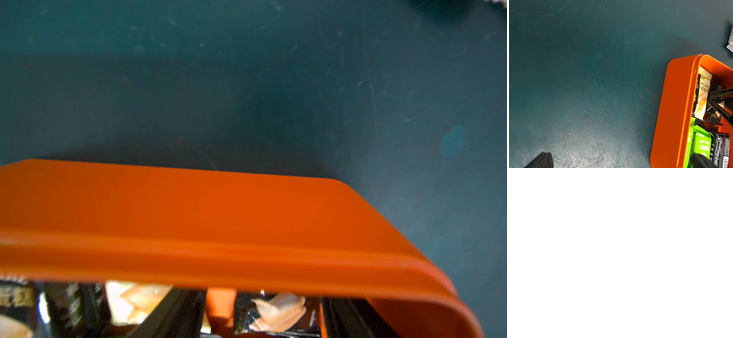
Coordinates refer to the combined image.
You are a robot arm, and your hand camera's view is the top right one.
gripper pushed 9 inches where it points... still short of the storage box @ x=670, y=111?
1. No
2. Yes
1
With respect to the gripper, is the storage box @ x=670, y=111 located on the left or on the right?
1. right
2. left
1
